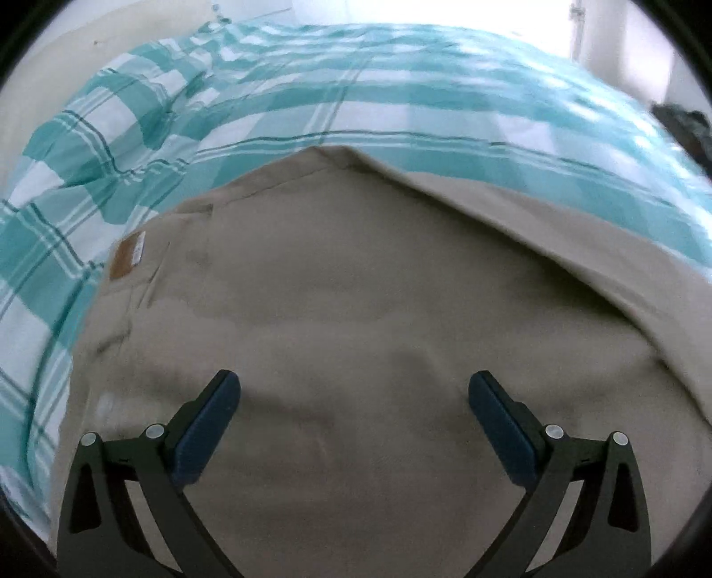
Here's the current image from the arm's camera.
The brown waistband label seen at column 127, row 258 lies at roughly 6.3 inches from the camera.
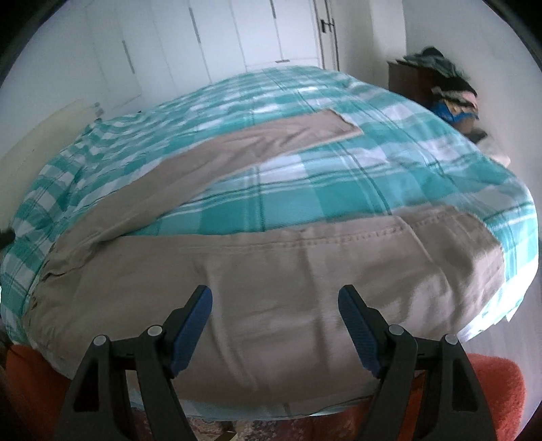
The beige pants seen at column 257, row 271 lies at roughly 8.9 inches from the camera.
